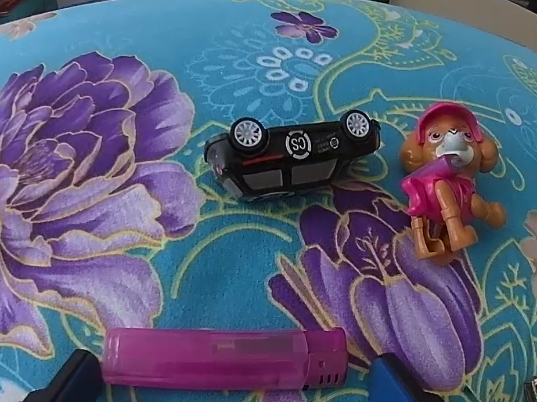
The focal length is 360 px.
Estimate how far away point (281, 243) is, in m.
0.138
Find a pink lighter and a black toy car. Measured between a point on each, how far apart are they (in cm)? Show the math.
Pink lighter: at (226, 359), depth ≈ 10.9 cm
Black toy car: at (292, 158), depth ≈ 12.5 cm
Offset in the image plane ≈ 7.2 cm
Depth offset = 12.5 - 10.9 = 1.6 cm
Total distance = √(offset in the image plane² + depth offset²) = √(7.2² + 1.6²) = 7.4 cm
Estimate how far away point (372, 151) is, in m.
0.130
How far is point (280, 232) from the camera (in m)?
0.140
